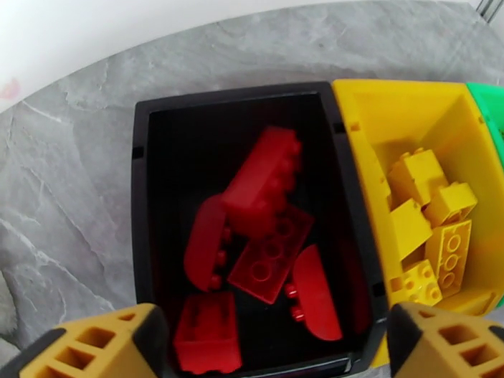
To put the yellow bin at <431, 103> at the black bin at <142, 185>, which way in the frame must it move? Answer with up or down.
Answer: Down.
quick one: does the black bin at <142, 185> move right or left to get to the yellow bin at <431, 103>?
Answer: Right.
